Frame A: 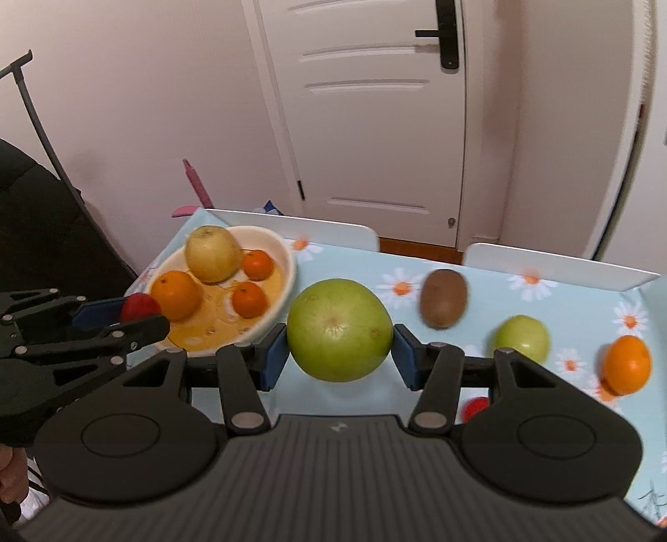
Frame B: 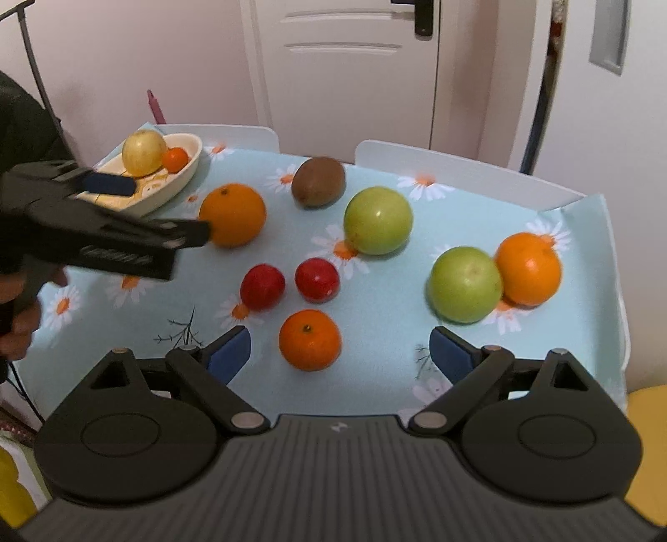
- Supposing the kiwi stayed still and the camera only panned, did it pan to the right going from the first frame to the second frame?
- yes
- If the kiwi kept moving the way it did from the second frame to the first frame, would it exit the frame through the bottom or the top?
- the bottom
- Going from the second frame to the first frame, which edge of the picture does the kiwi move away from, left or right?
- left
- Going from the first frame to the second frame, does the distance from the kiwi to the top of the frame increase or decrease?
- decrease
